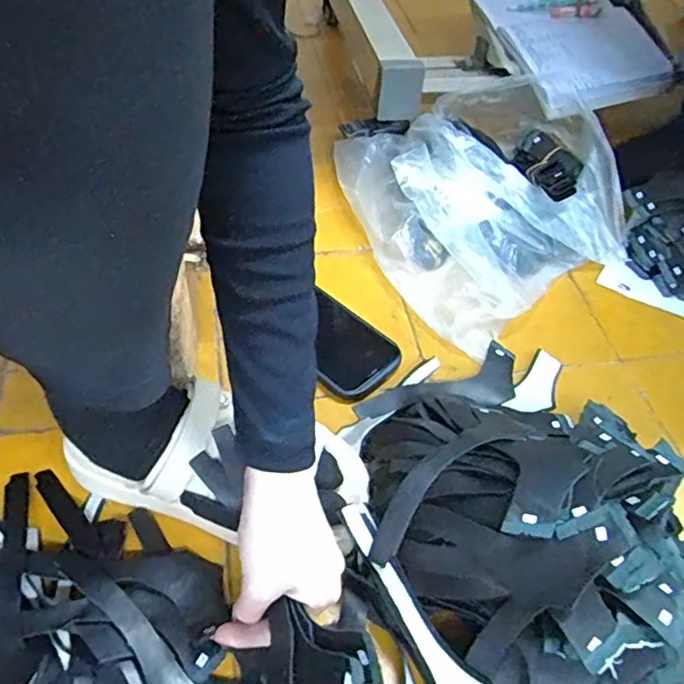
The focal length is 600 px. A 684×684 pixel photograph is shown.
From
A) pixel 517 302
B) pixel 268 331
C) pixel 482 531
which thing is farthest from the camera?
pixel 517 302

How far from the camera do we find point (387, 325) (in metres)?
0.62

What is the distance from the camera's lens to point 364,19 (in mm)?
763

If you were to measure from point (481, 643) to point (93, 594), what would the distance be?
26.4 cm

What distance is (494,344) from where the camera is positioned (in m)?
0.60

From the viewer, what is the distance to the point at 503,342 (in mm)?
604

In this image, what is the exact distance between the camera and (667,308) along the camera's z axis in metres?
0.64

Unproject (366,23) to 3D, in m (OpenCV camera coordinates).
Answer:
(0.031, -0.397, 0.750)

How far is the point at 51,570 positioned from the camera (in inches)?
17.05

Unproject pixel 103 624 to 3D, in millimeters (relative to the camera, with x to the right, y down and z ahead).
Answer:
(-161, 191, 406)

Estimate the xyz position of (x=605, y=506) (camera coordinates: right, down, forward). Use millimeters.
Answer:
(155, 97, 355)

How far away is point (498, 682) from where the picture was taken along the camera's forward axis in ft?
1.23

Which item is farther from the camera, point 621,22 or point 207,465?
point 621,22

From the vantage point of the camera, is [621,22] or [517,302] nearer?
[517,302]

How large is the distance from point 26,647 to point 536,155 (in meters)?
0.71

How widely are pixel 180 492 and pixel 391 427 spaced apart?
0.17 metres

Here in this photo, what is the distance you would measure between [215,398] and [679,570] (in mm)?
334

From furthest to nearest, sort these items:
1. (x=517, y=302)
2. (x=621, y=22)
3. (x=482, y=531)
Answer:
1. (x=621, y=22)
2. (x=517, y=302)
3. (x=482, y=531)

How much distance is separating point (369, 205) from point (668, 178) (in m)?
0.35

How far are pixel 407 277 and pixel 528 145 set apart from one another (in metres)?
0.26

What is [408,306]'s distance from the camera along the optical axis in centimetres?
62.8

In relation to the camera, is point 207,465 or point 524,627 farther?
point 207,465

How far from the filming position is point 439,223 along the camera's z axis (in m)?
0.65
